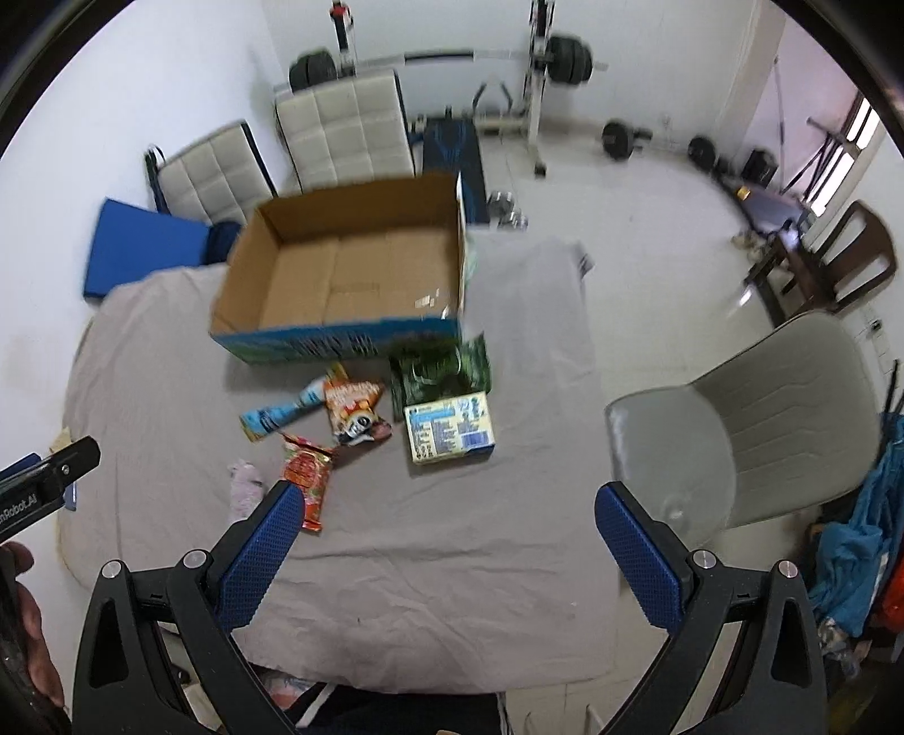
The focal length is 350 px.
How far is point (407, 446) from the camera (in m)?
0.539
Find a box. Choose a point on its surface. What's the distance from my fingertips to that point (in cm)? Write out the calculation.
Where the fingertips would meet: at (453, 477), depth ≈ 12.9 cm
Box: at (450, 427), depth ≈ 52.1 cm
Forward = object depth - fingertip depth = 52.1 - 12.9 = 39.2 cm
Right of the fingertips ≈ -0.2 cm
Down from the fingertips ≈ 3.3 cm
Straight-line distance = √(forward² + right² + down²) = √(39.2² + (-0.2)² + 3.3²) = 39.3 cm
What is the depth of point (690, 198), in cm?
167.0
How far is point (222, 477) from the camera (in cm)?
51.8
